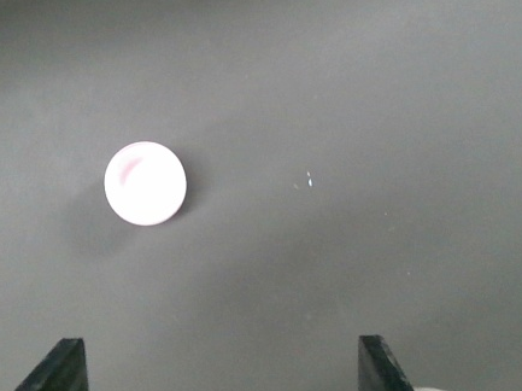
The estimated width of the cup is 7.8 cm.
Looking through the camera, the cup is about 46.3 cm away.
